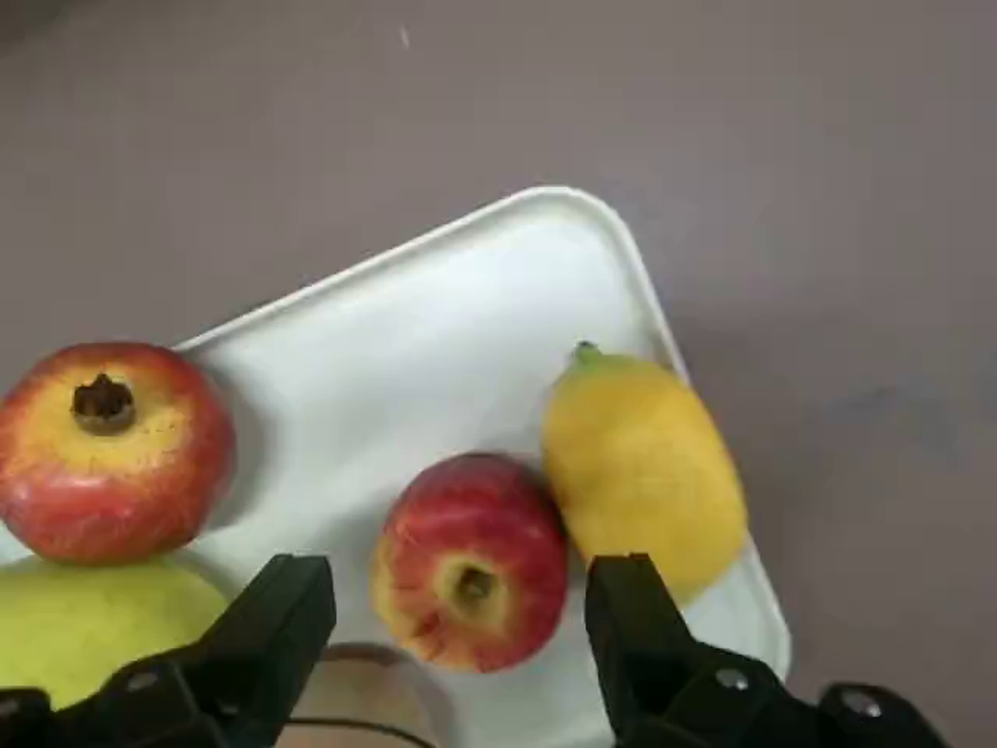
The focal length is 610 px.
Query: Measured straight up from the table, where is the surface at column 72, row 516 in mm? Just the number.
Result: 71
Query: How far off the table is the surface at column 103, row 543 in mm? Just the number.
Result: 64
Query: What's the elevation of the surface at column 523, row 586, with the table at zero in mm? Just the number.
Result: 57
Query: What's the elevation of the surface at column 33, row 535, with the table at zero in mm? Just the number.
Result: 70
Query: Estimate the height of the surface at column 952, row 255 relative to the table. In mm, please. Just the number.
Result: 0
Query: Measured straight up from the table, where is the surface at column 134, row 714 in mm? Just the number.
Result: 164
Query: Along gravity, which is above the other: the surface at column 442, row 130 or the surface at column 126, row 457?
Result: surface at column 126, row 457
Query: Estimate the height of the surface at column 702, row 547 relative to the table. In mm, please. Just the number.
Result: 59
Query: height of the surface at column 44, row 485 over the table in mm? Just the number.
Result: 74
